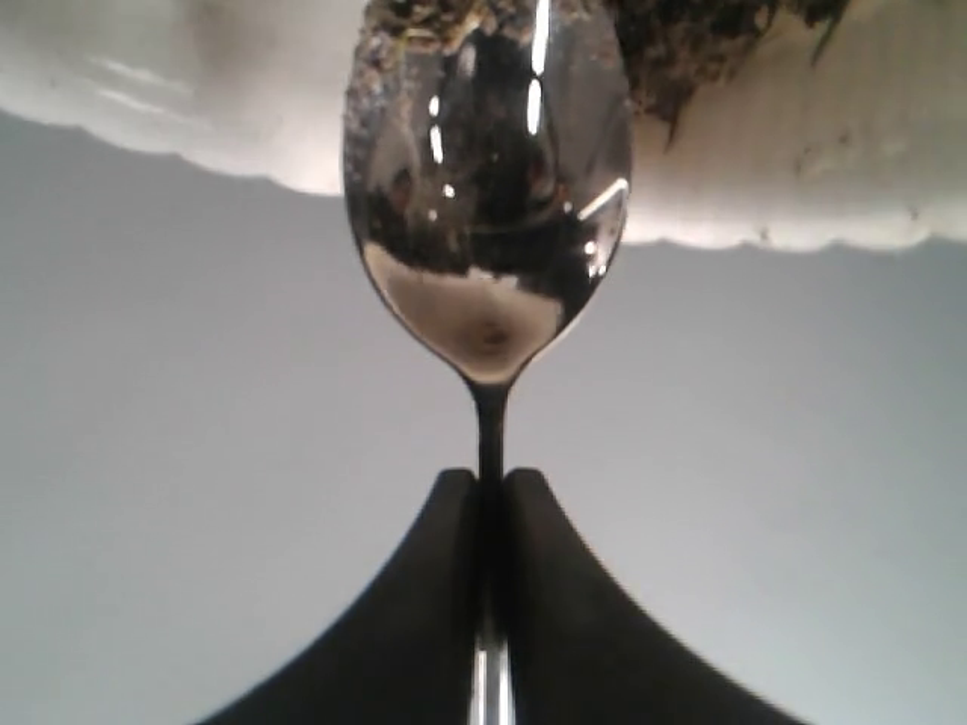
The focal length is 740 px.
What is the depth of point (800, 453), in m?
0.604
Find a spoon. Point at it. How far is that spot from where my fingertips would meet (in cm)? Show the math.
Where the fingertips would meet: pixel (491, 527), depth: about 12.0 cm
Spoon: pixel (488, 117), depth: about 10.3 cm
Forward = object depth - fingertip depth = 10.3 - 12.0 = -1.7 cm
Right of the fingertips: about -0.1 cm
Down from the fingertips: about -6.1 cm
Total distance = sqrt(forward^2 + right^2 + down^2) = sqrt((-1.7)^2 + (-0.1)^2 + (-6.1)^2) = 6.3 cm
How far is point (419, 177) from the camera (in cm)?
10.6
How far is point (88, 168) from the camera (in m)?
0.547
